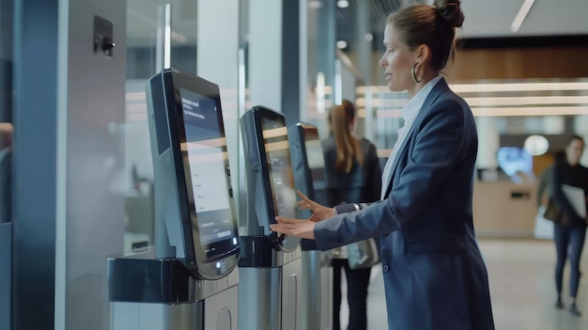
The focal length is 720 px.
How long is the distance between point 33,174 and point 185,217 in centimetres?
60

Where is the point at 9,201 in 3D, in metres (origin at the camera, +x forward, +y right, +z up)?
(2.04, -0.81, -0.10)

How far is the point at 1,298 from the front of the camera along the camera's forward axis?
1.98 metres

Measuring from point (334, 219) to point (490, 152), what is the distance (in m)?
12.0

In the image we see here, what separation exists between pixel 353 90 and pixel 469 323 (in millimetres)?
7243

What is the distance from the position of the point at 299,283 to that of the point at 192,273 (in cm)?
136

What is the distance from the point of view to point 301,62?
5.55 metres

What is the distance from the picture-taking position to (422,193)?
77.2 inches

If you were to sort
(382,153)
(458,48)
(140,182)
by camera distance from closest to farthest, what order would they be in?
(458,48) → (140,182) → (382,153)

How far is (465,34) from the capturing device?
12.2 meters

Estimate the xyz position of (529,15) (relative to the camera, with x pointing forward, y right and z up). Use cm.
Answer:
(1039, 341, 217)

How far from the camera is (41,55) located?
209 cm

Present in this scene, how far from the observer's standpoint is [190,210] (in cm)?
175

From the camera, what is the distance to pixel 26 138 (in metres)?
2.06

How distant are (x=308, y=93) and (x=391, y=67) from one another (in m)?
3.94

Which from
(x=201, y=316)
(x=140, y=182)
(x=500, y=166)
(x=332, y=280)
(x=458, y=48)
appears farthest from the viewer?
(x=500, y=166)

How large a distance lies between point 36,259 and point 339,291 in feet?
9.84

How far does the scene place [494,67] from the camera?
504 inches

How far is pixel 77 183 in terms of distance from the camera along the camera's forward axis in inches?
84.8

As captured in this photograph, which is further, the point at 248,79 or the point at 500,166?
the point at 500,166

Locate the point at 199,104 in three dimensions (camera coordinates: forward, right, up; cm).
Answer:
(195, -26, 16)

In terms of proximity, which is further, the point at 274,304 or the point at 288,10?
the point at 288,10

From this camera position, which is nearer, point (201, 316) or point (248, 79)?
point (201, 316)
